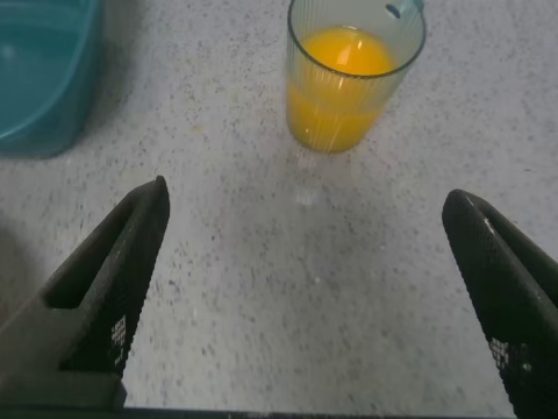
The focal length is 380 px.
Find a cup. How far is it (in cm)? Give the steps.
Location: (355, 44)
Endpoints: (287, 76), (403, 76)
Span in the image = 403 - 287 = 116 px
Actual span ~ 7.3 cm
Depth = focal length * actual span / span in the image = 380 * 7.3 / 116 = 23.9 cm
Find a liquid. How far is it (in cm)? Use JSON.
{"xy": [335, 109], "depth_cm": 25.0}
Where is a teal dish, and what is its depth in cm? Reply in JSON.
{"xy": [1, 54], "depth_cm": 33.2}
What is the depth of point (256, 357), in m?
0.264
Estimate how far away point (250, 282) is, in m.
0.281
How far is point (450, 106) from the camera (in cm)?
33.6
